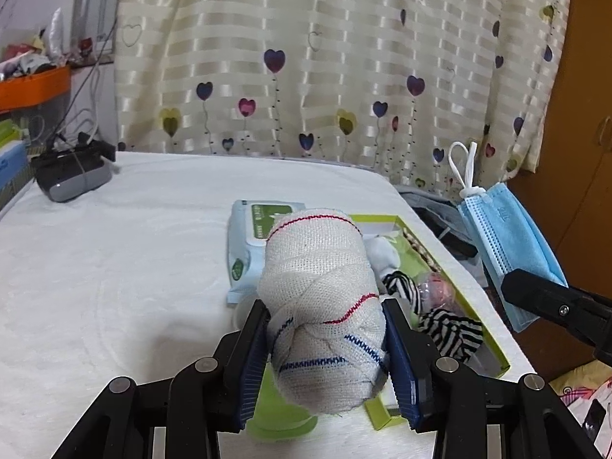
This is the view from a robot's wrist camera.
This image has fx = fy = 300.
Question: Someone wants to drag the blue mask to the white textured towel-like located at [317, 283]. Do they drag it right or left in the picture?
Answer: left

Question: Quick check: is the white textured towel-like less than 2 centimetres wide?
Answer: No.

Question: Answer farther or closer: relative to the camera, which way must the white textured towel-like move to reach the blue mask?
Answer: farther

